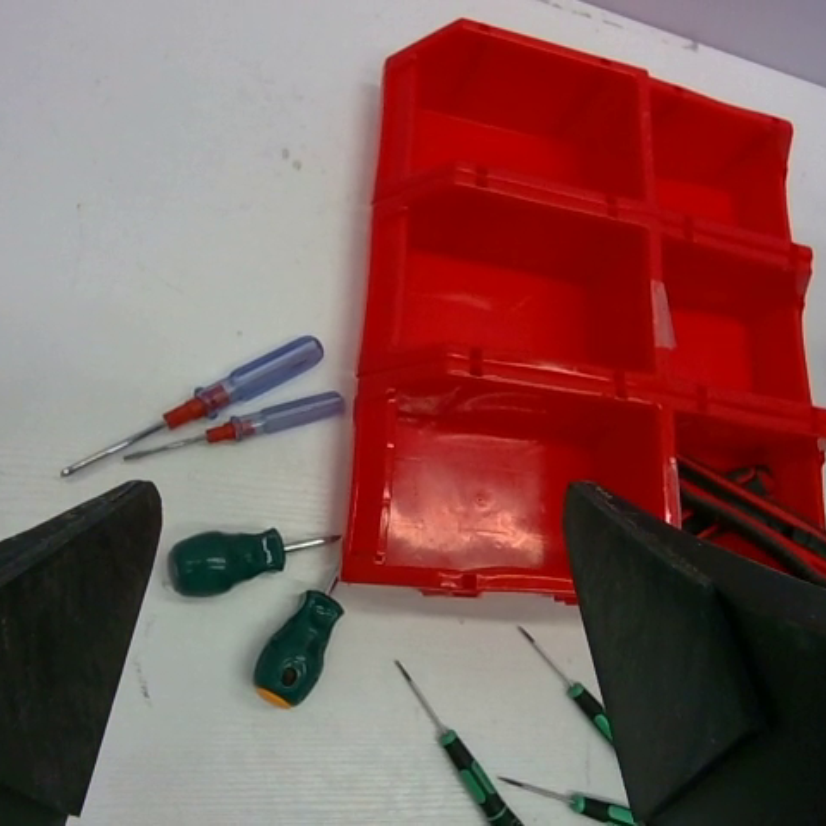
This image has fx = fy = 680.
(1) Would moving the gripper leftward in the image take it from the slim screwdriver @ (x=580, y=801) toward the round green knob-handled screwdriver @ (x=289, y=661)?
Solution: yes
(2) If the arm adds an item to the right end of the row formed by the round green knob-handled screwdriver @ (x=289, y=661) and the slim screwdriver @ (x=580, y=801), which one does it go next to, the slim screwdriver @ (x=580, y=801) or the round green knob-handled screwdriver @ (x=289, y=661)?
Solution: the slim screwdriver
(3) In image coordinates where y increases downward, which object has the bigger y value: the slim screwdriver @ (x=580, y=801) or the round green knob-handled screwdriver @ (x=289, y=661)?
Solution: the slim screwdriver
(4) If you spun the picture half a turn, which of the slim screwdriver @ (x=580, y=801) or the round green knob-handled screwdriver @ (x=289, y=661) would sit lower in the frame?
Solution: the round green knob-handled screwdriver
